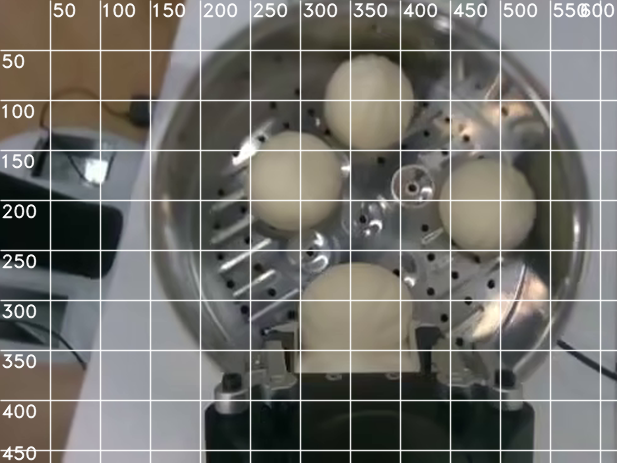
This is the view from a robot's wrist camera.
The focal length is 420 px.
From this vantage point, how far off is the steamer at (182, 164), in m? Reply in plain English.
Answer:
Depth: 0.313 m.
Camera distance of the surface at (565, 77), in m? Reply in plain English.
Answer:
About 0.532 m.
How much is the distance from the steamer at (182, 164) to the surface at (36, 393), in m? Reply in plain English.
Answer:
About 1.144 m apart.
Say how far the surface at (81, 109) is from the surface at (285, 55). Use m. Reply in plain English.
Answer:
The distance is about 1.217 m.
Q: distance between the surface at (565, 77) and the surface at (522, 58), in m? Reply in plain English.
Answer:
Roughly 0.064 m in a straight line.
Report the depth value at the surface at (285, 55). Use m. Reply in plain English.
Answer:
Roughly 0.324 m from the viewpoint.
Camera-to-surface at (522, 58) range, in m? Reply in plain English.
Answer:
0.538 m, roughly.
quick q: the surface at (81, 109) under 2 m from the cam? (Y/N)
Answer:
Y
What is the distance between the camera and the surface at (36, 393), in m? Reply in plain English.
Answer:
It's about 1.136 m away.
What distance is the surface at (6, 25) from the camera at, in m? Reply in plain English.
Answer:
Estimated at 1.376 m.
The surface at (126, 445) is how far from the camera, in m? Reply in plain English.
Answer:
The surface at (126, 445) sits about 0.440 m away.
